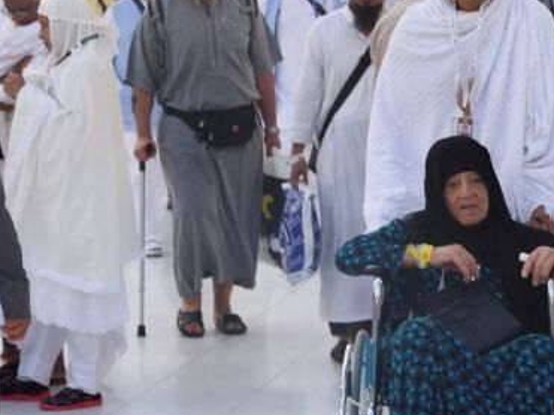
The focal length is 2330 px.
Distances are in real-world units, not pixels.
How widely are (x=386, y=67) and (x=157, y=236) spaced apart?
564cm

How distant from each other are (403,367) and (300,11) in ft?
19.4

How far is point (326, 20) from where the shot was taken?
340 inches

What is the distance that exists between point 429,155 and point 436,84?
40 centimetres

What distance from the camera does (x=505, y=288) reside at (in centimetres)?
596

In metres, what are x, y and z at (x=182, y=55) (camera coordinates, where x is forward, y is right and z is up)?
(9.19, -0.37, 0.60)

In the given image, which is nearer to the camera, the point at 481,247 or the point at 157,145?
the point at 481,247

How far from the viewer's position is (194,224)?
9234 mm

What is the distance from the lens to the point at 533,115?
6.27 m

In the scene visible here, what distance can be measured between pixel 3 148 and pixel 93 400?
4.98 feet

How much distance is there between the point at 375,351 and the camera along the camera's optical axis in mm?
5779

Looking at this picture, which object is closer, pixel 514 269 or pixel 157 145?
pixel 514 269

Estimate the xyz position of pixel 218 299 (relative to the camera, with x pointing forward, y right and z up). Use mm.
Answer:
(9598, -239, -377)

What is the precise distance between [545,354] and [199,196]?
365 centimetres

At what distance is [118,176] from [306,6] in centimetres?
352

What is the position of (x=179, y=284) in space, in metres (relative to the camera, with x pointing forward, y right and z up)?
(9.51, -0.39, -0.31)

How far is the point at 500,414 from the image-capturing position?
5.72 metres

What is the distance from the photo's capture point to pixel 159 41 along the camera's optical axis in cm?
924

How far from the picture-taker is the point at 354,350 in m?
5.73

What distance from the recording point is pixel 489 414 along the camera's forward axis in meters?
5.72
